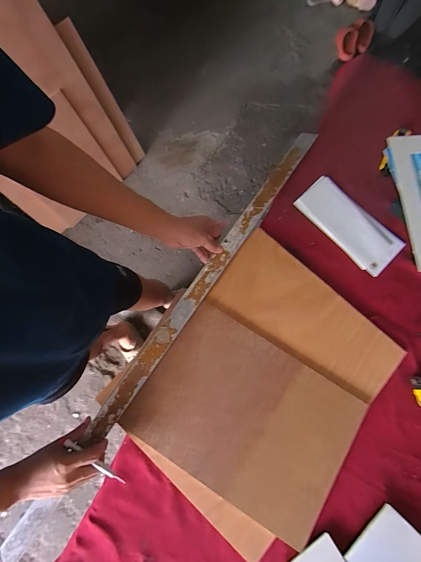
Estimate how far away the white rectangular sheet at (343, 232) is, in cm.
60.1
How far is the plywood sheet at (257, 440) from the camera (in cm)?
49.9
